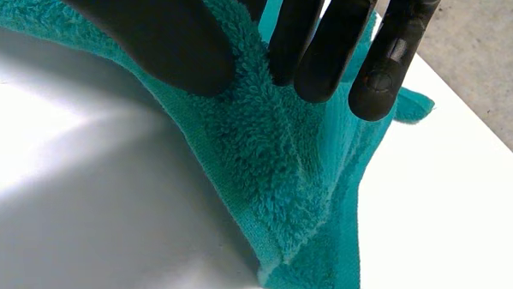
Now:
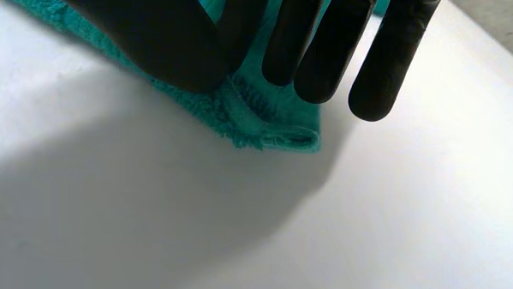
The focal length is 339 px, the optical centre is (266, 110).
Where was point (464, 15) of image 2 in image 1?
[452, 94]
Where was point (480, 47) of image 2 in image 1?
[465, 125]
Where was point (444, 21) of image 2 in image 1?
[437, 101]
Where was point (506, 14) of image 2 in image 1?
[487, 95]
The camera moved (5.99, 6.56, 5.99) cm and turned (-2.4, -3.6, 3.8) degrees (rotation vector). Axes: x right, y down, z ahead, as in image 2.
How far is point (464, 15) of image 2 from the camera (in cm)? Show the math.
In image 1: (452, 94)
Lens distortion: small
Without the rotation = (452, 94) rotated by (2.4, 3.6, -3.8) degrees = (479, 65)
Shift in y = 65 - 15 = 50 px
Pixels from centre = 65 - 110 = -45 px
Depth = (focal length × move down - pixels from centre × move ahead) / shift = (339 × 6.56 - (-45) × 5.99) / 50 = (2223.84 - (-269.55)) / 50 = 2493.39 / 50 = 49.9 cm
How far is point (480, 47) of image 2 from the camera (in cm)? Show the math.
In image 1: (465, 125)
Lens distortion: small
Without the rotation = (465, 125) rotated by (2.4, 3.6, -3.8) degrees = (495, 97)
Shift in y = 97 - 47 = 50 px
Pixels from centre = 97 - 110 = -13 px
Depth = (focal length × move down - pixels from centre × move ahead) / shift = (339 × 6.56 - (-13) × 5.99) / 50 = (2223.84 - (-77.87)) / 50 = 2301.71 / 50 = 46.0 cm
